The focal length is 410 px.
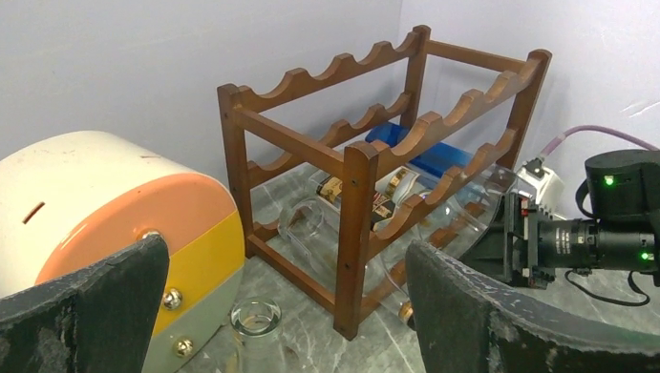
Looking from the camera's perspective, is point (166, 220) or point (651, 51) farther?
point (651, 51)

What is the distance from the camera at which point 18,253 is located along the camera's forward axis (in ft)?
1.005

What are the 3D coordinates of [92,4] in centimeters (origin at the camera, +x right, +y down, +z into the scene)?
(-28.1, -21.6, 47.0)

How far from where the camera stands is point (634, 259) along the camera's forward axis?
0.397 meters

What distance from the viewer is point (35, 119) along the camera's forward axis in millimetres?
473

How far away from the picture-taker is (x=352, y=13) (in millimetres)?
778

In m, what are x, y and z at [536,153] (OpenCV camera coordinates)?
(0.377, -0.061, 0.782)

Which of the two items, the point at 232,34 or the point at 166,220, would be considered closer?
the point at 166,220

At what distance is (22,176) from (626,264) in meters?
0.570

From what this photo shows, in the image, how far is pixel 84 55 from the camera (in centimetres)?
48.5

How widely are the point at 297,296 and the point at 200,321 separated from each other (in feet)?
0.515

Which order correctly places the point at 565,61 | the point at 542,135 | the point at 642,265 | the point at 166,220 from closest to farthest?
the point at 166,220
the point at 642,265
the point at 565,61
the point at 542,135

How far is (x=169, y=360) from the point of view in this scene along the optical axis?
42.4cm

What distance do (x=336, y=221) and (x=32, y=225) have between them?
1.266 ft

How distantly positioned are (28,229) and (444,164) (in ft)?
2.003

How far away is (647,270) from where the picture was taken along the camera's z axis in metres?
0.397

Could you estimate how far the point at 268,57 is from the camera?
68.3 cm

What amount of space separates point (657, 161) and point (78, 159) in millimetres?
519

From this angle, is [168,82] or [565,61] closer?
[168,82]

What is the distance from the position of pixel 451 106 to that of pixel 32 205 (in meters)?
0.753

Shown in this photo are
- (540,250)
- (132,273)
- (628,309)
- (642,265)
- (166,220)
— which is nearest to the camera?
(132,273)

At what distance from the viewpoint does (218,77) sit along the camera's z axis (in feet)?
2.067

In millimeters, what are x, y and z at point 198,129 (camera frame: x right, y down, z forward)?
(-209, -91, 642)
